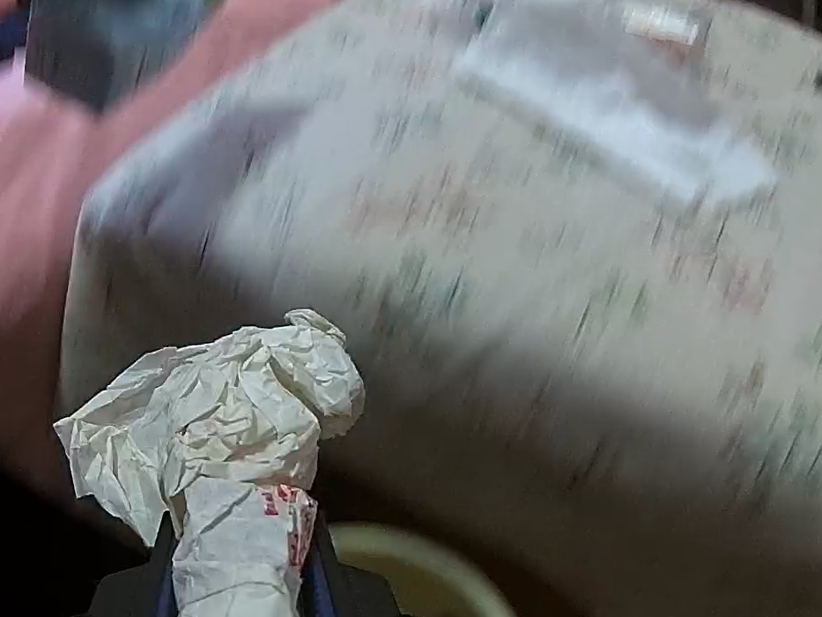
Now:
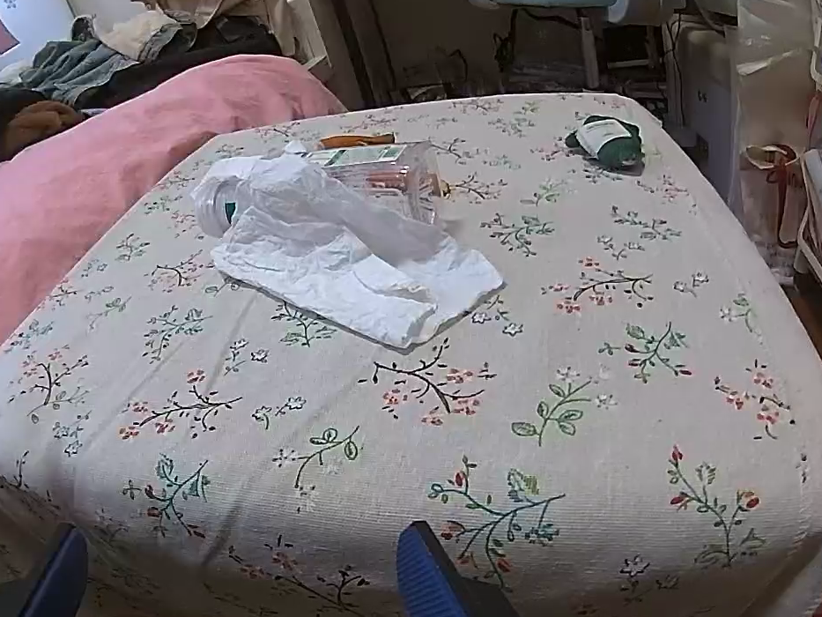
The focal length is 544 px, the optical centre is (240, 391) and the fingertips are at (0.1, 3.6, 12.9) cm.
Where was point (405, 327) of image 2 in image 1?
[686, 192]
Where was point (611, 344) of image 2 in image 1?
out of view
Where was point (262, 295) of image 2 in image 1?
[513, 116]
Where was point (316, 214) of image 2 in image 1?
[592, 42]
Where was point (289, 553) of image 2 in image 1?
[541, 417]
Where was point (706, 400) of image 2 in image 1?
out of view
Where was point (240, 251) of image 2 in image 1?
[492, 62]
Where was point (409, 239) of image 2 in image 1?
[685, 102]
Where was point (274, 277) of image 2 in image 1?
[534, 95]
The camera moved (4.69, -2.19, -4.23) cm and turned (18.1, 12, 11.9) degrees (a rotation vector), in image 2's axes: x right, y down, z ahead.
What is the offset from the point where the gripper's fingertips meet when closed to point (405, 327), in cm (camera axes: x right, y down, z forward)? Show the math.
Same point in image 1: (686, 192)
Lens distortion: too large to triangulate
Depth by eye ≈ 24.5 cm
Right of the camera ≈ 7.7 cm
Down from the camera ≈ -3.0 cm
Offset = (right, down, depth) - fingertips = (7.7, -3.0, 24.5) - (0.1, 3.6, 12.9) = (7.6, -6.6, 11.6) cm
Between the fingers? no
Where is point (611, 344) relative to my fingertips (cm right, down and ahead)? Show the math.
Same point in image 1: out of view, so can't triangulate
Depth by eye ≈ 19.2 cm
Right of the camera ≈ 15.9 cm
Down from the camera ≈ -2.0 cm
Offset = (right, down, depth) - fingertips = (15.9, -2.0, 19.2) - (0.1, 3.6, 12.9) = (15.8, -5.6, 6.3) cm
Between the fingers? no
